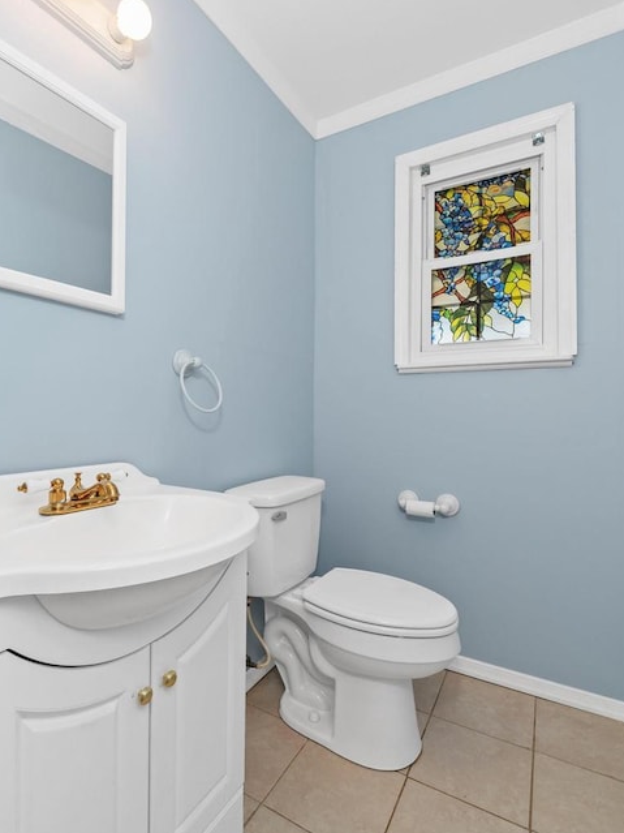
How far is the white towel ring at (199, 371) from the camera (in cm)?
144.6
